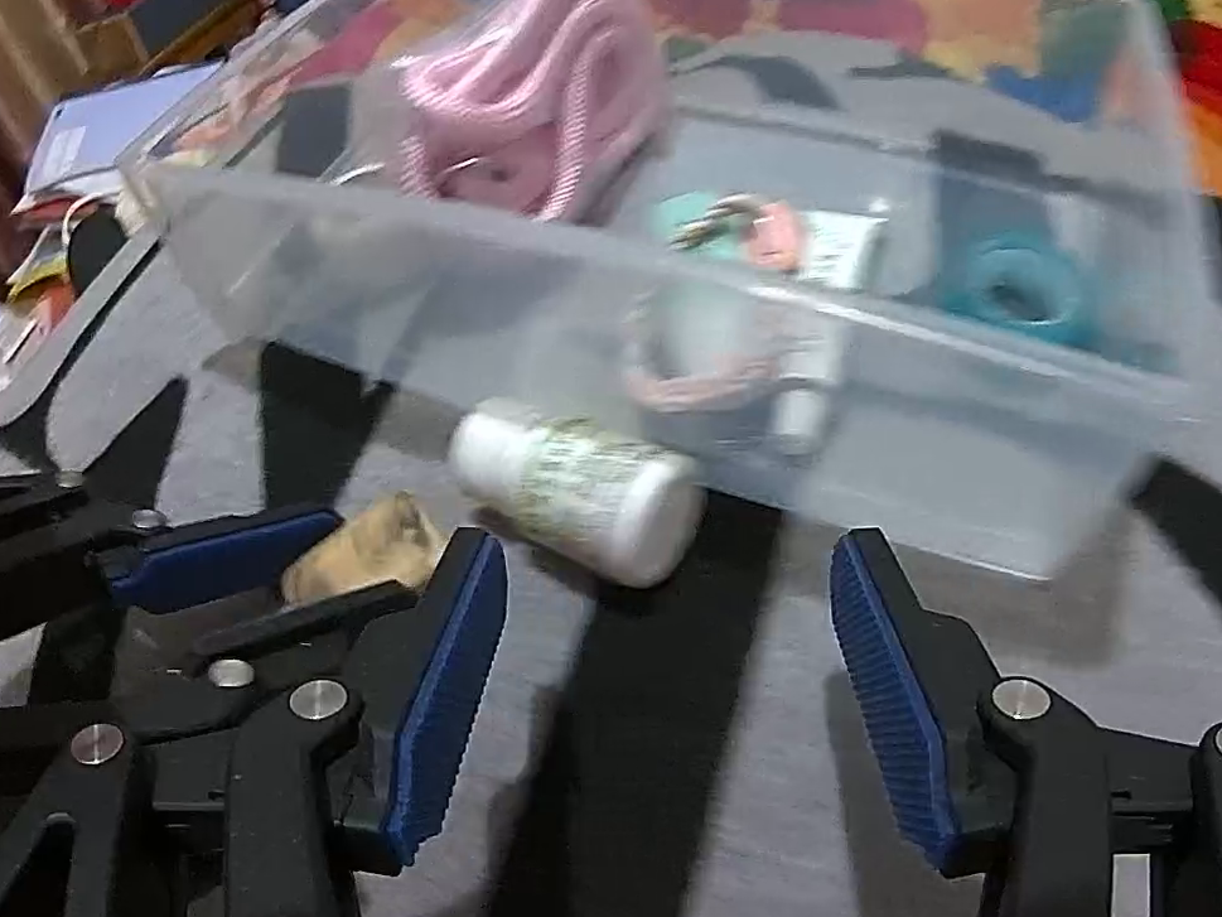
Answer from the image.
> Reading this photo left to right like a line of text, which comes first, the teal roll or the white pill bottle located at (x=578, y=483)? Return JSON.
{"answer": "the white pill bottle"}
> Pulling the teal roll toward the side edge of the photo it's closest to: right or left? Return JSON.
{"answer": "right"}
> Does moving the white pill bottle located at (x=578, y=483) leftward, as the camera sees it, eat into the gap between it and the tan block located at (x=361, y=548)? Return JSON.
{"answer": "yes"}
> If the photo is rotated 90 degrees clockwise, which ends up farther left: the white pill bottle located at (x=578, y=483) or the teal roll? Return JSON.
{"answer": "the white pill bottle"}
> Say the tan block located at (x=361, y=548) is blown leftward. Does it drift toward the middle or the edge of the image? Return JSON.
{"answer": "the edge"}
